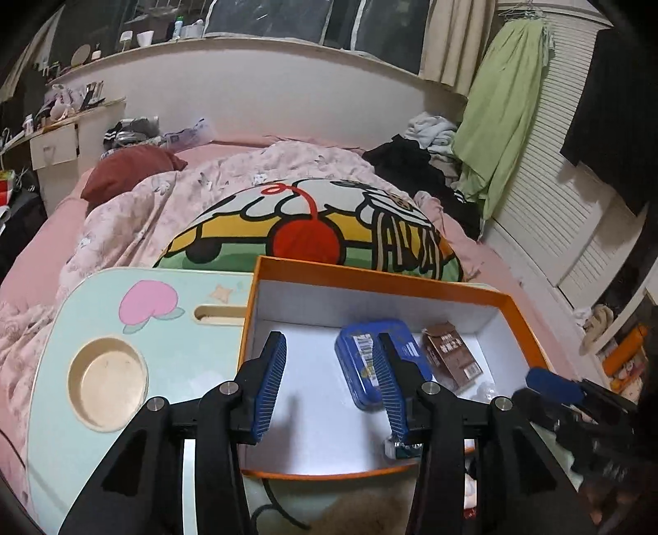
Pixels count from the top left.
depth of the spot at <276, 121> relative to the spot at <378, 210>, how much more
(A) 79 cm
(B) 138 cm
A
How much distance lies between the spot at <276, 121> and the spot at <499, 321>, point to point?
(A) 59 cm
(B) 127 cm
B
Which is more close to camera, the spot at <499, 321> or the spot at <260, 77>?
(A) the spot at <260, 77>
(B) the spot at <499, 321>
B
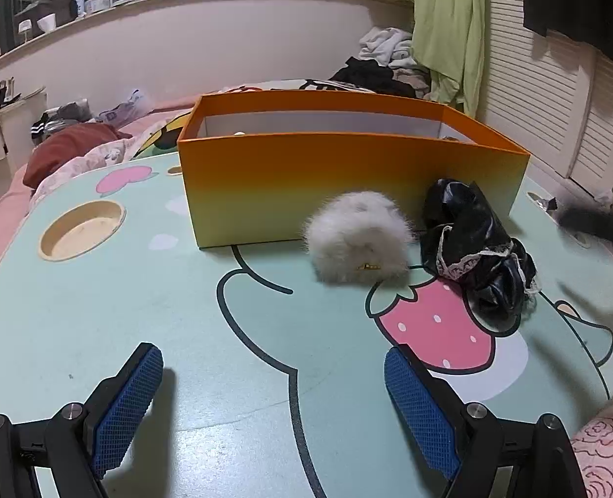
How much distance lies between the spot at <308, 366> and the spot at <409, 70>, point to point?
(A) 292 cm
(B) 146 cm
B
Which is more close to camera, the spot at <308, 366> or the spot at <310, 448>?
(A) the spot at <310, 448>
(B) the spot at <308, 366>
A
